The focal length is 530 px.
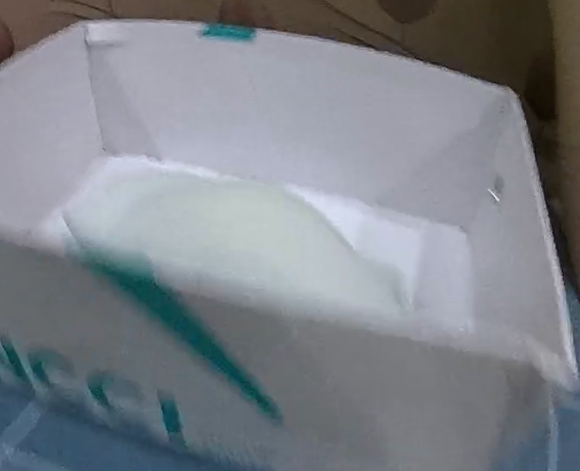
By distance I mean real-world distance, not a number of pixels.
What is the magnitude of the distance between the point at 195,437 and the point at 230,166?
9.16 inches

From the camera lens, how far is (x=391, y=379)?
147 millimetres

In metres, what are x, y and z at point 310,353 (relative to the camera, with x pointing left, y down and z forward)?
(-0.006, 0.033, 0.149)

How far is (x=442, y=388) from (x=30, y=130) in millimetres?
296

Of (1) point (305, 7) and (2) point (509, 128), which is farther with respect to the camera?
(1) point (305, 7)

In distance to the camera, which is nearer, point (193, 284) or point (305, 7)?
point (193, 284)

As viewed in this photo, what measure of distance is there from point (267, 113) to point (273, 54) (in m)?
0.044

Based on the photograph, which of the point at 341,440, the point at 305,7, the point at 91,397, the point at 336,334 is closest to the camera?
the point at 336,334

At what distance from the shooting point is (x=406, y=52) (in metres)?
0.461

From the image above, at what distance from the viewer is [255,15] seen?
0.483m

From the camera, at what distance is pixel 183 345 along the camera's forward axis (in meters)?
0.163

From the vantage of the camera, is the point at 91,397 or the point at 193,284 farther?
the point at 91,397

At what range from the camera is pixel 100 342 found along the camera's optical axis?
0.176 metres

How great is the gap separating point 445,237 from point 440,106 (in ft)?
0.302

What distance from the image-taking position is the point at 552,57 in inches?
16.55

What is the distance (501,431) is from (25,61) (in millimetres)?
325

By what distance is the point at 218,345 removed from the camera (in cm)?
15.7

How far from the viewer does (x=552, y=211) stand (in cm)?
41.7

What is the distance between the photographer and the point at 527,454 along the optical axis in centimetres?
22.3

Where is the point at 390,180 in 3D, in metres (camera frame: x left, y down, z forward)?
(-0.070, -0.040, 0.364)

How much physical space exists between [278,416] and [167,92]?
268 mm

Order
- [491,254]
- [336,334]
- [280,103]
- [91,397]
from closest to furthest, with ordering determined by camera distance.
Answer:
[336,334]
[91,397]
[491,254]
[280,103]

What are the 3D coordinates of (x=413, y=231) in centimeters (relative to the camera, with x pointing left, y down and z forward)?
(-8.5, -0.5, 36.3)
